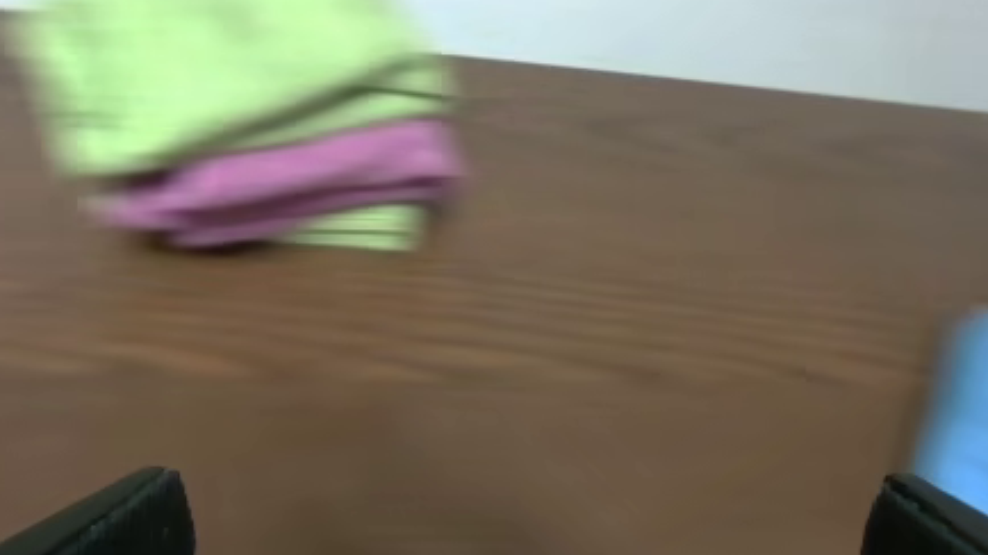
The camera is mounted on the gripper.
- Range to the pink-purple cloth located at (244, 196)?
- 0.314 meters
